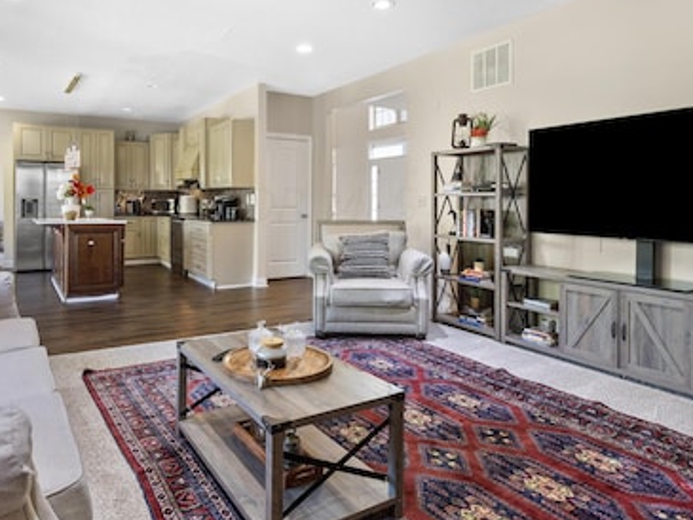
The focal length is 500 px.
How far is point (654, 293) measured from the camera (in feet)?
10.5

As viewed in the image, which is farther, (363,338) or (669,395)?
(363,338)

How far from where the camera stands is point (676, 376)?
10.3 feet

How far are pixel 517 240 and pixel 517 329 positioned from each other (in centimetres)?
71

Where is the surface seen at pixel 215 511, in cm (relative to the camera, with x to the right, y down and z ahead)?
(-49, 89, 186)

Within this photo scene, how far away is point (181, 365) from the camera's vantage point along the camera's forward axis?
7.51 feet

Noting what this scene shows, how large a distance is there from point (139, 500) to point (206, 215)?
5.72 meters

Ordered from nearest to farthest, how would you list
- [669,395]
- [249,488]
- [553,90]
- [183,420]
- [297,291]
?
[249,488]
[183,420]
[669,395]
[553,90]
[297,291]

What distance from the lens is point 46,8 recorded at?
341 centimetres

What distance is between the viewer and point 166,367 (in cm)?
323

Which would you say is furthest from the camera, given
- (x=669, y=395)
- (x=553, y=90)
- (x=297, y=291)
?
(x=297, y=291)

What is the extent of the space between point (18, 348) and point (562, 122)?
391 centimetres

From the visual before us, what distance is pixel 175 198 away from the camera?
28.9 feet

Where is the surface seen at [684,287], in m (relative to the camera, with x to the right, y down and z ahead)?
(2.01, 0.14, 3.26)

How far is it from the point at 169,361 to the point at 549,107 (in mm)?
3445

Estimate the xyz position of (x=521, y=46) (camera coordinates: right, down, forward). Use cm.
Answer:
(143, -180, 413)

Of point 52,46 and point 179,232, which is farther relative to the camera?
point 179,232

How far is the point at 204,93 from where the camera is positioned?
654 centimetres

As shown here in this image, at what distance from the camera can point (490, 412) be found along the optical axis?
9.15ft

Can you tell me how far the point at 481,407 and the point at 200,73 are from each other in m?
4.57

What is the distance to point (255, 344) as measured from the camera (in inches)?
79.1

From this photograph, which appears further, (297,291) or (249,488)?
(297,291)

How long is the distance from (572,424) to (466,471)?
80 cm
